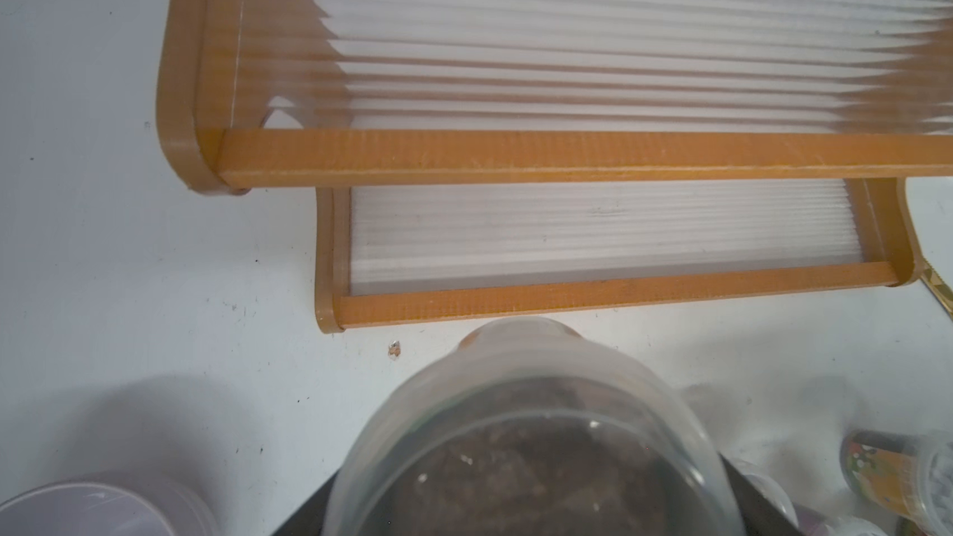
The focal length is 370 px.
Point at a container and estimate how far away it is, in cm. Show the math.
Pixel: (926, 477)
Endpoints: (903, 516), (950, 436)
Apparent size = sqrt((950 - 903)**2 + (516 - 436)**2) = 93 px
Real size ~ 6.5 cm
Depth = focal length * real size / apparent size = 370 * 6.5 / 93 = 25.9 cm
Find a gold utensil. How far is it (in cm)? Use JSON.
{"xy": [952, 304], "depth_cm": 36.8}
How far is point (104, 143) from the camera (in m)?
0.280
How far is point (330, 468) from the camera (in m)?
0.258
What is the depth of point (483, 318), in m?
0.293
